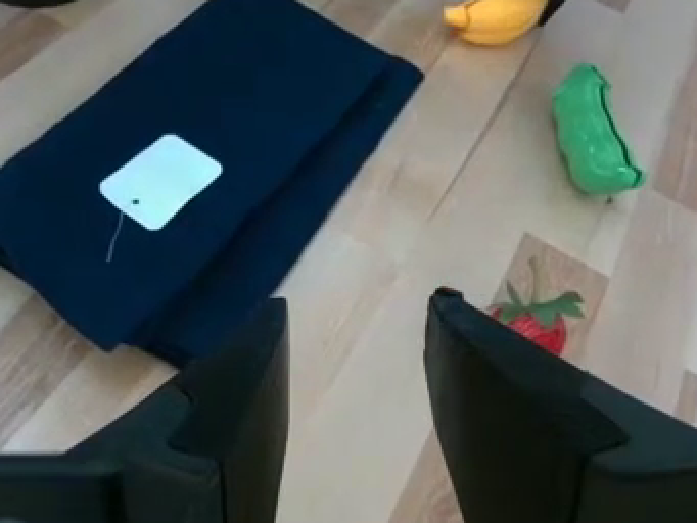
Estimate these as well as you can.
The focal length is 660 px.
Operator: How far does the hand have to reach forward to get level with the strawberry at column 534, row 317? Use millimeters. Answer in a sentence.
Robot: Looking down the gripper's axis, the fingertips are behind the strawberry at column 534, row 317 by 142 mm.
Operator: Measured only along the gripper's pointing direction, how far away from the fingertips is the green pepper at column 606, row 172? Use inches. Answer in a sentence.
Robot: The along-axis distance from the fingertips to the green pepper at column 606, row 172 works out to 8.7 in.
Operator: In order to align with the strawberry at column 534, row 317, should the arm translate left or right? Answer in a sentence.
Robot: To grasp the strawberry at column 534, row 317, the jaws have to slide right.
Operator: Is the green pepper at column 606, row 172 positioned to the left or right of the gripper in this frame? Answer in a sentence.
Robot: The green pepper at column 606, row 172 is positioned to the gripper's right.
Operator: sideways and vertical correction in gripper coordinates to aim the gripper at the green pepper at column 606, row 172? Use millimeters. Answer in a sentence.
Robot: Aligning the claw with the green pepper at column 606, row 172 in the gripper's own frame takes 146 mm to the right and 40 mm down.
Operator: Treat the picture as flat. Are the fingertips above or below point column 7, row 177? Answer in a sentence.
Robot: In the picture, the fingertips are below point column 7, row 177.
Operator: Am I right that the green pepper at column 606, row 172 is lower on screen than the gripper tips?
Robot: No.
